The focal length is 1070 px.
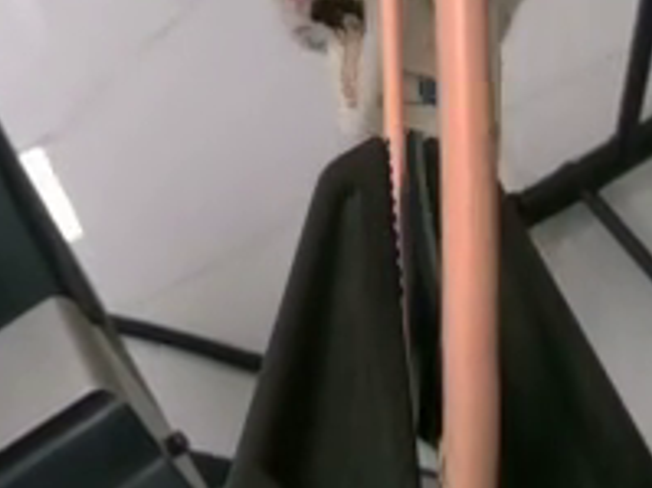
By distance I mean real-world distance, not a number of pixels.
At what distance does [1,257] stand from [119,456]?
10.5 centimetres

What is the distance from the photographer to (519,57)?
1.311 m

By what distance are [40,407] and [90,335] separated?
0.118 feet

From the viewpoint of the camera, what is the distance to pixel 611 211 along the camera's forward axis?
119.4cm

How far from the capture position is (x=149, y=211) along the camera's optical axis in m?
1.248

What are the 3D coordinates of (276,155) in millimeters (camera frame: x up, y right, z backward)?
(108, -59, -1269)

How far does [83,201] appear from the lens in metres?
1.259

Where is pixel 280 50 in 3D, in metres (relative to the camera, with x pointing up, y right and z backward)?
(0.247, -0.058, -1.338)

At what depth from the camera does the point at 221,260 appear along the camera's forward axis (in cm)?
121.1

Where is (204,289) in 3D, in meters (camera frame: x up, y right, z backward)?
(-0.050, -0.136, -1.194)

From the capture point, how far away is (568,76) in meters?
1.286

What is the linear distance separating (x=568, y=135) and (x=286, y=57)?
362 mm

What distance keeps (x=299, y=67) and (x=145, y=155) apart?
222mm

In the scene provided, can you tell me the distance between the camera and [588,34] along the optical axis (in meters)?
1.310

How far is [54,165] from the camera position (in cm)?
128.8

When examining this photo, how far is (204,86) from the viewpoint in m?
1.321
